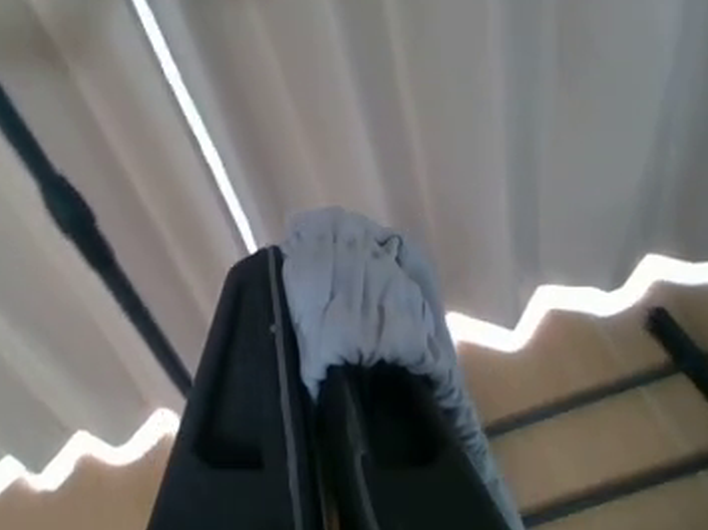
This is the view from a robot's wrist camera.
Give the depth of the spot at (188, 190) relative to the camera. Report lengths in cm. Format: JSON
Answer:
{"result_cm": 88.0}
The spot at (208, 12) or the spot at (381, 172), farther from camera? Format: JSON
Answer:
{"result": "spot at (381, 172)"}
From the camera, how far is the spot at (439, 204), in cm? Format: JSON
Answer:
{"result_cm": 105.0}
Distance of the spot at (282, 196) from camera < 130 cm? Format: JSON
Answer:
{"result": true}
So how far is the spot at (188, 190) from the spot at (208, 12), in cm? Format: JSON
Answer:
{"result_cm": 24.4}
